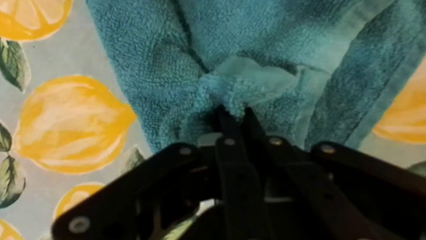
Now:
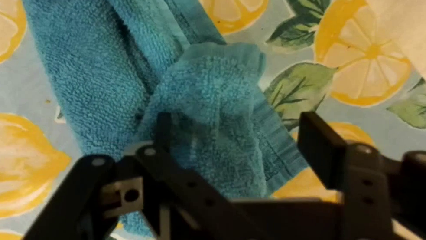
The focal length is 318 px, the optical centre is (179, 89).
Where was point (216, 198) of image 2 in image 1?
on the gripper
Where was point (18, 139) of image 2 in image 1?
[88, 98]
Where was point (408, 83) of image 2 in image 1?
out of view
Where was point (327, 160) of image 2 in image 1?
on the gripper
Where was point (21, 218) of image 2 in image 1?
[104, 170]
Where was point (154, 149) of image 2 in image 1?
on the gripper
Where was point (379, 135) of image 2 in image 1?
out of view
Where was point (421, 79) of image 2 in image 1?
out of view
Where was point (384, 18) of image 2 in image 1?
out of view
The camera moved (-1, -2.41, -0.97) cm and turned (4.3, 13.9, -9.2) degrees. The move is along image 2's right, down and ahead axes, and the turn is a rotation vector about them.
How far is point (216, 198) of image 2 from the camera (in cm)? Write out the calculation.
Same point in image 1: it moves with the camera, so can't triangulate
Depth by eye ≈ 8.8 cm
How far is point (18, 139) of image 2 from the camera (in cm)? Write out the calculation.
Same point in image 1: (88, 98)
Lens distortion: small
Without the rotation = (88, 98) rotated by (-4.3, -13.9, 9.2) degrees = (-6, 101)
Parallax in y = 101 − 139 = -38 px
Pixels from centre = 101 − 89 = 12 px
Depth = (focal length × move down − pixels from centre × move ahead) / parallax = (318 × (-2.41) − 12 × (-0.97)) / (-38) = (-766.38 − (-11.64)) / (-38) = -754.74 / (-38) = 19.9 cm
